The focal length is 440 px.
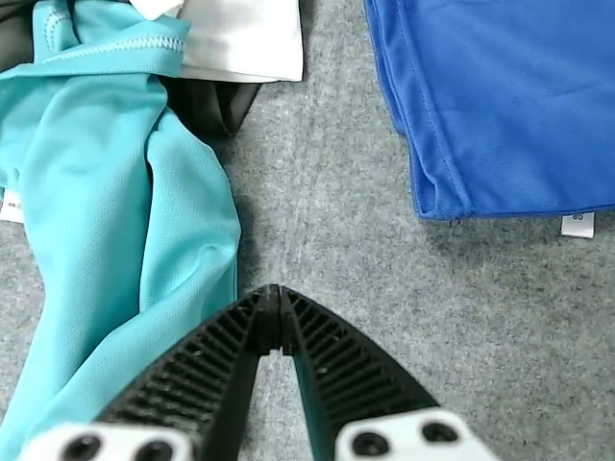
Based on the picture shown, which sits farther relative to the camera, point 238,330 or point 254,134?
point 254,134

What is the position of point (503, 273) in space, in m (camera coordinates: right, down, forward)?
(0.101, 0.023, 0.216)

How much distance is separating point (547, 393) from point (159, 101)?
0.23 meters

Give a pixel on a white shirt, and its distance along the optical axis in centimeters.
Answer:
[240,37], 24.2 centimeters

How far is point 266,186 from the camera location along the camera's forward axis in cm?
24.7

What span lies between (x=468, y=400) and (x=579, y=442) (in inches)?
2.02

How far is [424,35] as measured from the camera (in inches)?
9.22

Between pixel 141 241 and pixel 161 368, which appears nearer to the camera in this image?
pixel 161 368

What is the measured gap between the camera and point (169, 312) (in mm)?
201

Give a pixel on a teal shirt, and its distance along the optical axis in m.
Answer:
(106,221), 0.196 m

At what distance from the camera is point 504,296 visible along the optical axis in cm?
21.4

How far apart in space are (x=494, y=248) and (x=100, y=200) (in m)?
0.19

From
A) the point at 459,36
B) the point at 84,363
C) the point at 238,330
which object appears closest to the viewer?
the point at 238,330

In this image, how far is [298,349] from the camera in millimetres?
106

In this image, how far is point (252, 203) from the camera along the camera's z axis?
24.8 centimetres

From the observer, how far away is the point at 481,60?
8.96 inches

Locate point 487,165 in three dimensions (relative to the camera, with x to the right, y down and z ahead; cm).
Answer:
(9.2, -2.9, 21.0)

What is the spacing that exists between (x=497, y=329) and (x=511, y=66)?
13.3cm

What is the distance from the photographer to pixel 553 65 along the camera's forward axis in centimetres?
22.0
